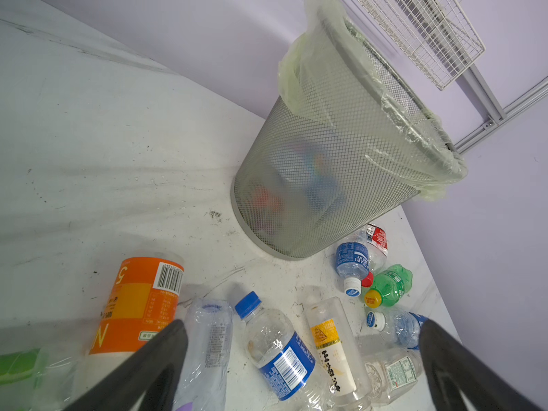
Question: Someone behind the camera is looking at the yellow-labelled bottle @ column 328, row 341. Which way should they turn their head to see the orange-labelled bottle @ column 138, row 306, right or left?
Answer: Left

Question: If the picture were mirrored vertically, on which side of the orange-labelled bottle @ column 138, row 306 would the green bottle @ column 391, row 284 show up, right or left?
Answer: Right

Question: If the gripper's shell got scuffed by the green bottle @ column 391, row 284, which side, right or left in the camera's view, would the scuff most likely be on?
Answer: Right

